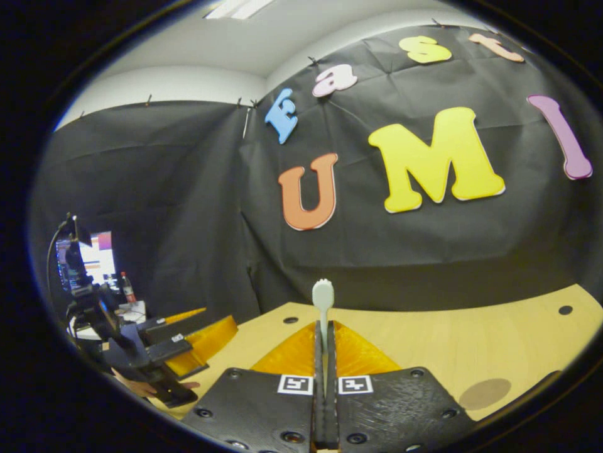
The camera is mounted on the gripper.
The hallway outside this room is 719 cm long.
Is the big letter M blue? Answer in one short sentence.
No, the big letter M is yellow.

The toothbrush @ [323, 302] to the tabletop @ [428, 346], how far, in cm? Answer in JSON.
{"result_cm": 39.4}

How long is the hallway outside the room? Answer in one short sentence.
The hallway is 719 cm long.

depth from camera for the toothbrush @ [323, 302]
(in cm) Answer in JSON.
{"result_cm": 13.0}

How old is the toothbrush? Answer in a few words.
Can't tell from the photo.

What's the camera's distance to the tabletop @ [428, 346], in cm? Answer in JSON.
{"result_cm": 30.5}

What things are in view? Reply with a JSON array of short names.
["toothbrush", "gripper", "wooden table", "black curtain", "colourful letters", "monitor", "bottle", "ceiling light"]

